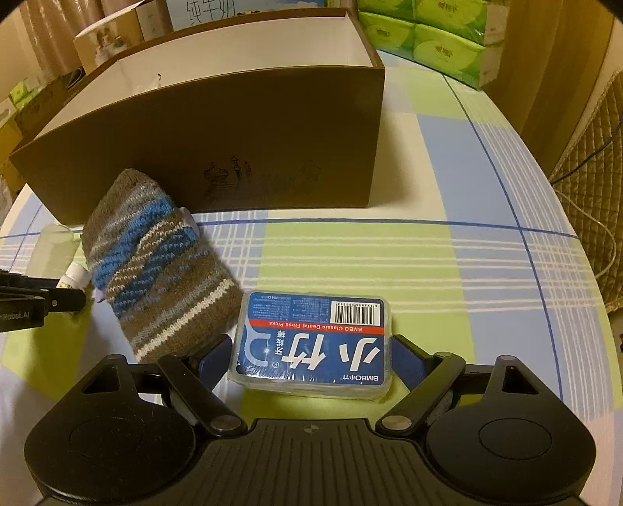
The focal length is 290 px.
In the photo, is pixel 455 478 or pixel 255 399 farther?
pixel 255 399

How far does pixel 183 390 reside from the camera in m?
0.068

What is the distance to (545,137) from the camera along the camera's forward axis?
0.546 m

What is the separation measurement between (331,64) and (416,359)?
1.225 feet

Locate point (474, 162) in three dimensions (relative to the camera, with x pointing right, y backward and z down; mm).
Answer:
(170, -254, -111)

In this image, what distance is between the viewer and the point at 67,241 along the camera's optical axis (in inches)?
9.36

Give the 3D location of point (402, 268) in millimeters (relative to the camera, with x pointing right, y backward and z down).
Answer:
(64, -199, 0)

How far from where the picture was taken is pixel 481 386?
79 mm

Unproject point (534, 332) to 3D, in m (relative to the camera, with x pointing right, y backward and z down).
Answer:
(0.163, -0.163, 0.046)

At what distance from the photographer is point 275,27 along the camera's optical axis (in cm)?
26.9

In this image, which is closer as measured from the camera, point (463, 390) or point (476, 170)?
point (463, 390)

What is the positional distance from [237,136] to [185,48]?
0.274m

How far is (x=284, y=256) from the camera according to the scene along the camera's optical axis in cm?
21.1

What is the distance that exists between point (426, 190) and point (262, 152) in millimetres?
145

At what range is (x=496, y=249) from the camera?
0.200 metres

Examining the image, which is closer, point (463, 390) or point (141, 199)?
point (463, 390)

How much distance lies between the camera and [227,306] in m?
0.180

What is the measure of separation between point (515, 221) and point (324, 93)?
0.199 m

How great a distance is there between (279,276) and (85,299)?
16.6 centimetres

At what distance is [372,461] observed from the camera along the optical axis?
0.149ft

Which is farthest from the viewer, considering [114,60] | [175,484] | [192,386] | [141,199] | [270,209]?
[114,60]

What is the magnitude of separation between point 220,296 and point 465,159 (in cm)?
26.4

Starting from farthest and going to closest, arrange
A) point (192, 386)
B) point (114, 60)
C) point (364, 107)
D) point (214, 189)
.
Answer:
point (114, 60) > point (214, 189) > point (364, 107) > point (192, 386)
